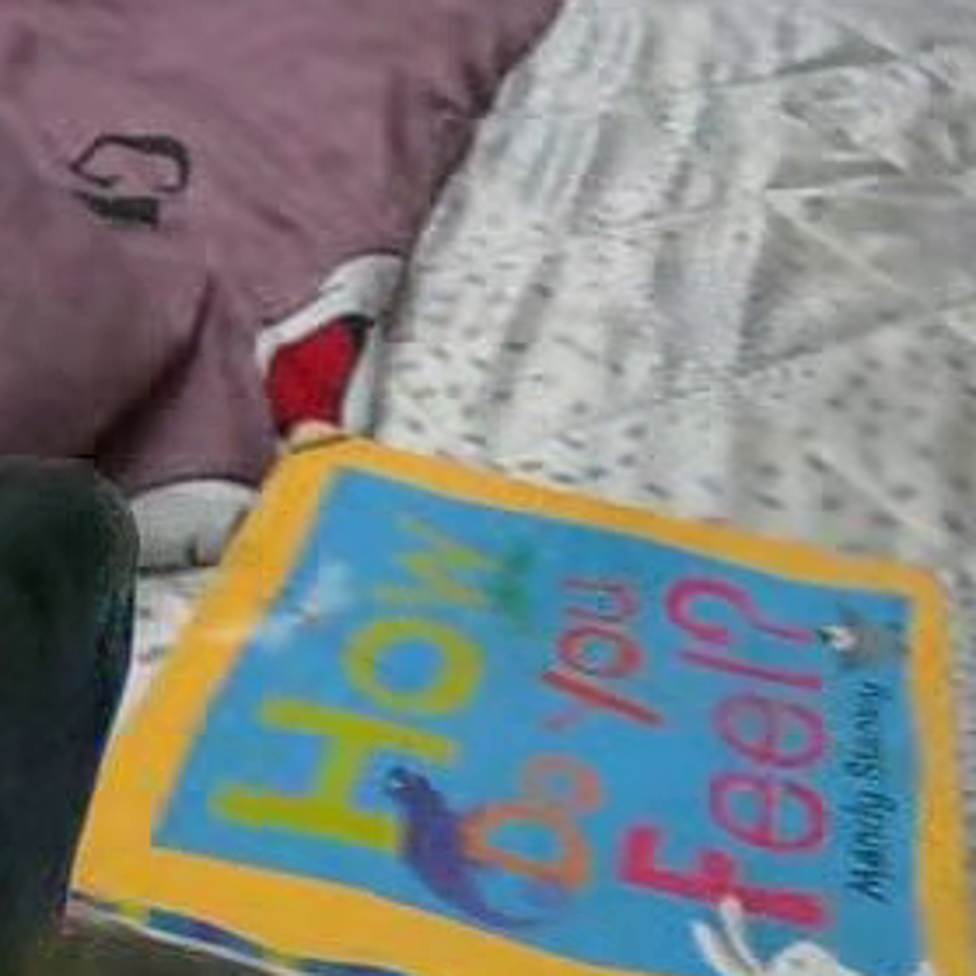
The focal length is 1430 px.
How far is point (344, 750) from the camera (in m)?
0.319
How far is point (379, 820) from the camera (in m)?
0.305
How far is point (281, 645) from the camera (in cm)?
34.3
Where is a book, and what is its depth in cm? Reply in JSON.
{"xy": [561, 785], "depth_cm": 31.9}
